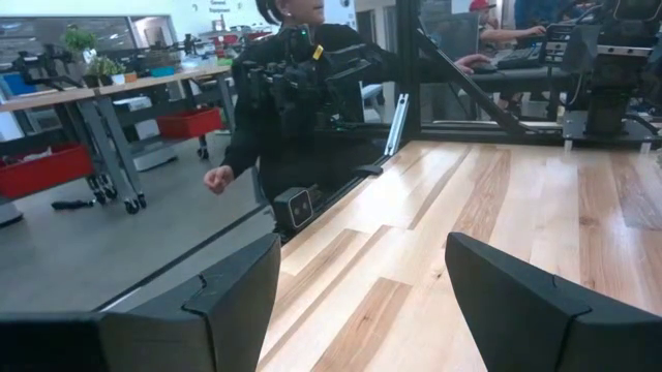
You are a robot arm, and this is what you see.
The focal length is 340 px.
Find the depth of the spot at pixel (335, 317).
About 31.5 cm
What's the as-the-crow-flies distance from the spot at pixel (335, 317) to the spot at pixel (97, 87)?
About 255.2 cm
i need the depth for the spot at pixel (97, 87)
About 219.6 cm
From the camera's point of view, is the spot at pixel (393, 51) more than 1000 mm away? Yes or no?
No
